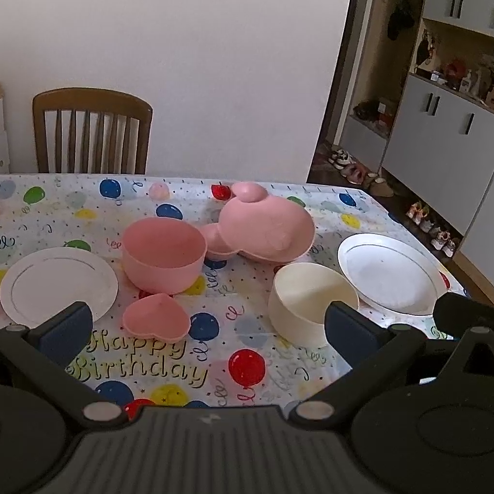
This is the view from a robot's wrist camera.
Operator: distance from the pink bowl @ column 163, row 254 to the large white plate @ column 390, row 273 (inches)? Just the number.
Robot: 15.1
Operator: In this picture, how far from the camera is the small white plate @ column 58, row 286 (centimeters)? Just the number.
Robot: 43.8
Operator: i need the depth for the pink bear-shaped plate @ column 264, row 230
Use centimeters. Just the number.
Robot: 62.6
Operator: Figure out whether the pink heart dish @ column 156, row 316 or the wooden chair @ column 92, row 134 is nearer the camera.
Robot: pink heart dish
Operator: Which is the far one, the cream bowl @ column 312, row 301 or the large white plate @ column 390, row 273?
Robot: large white plate
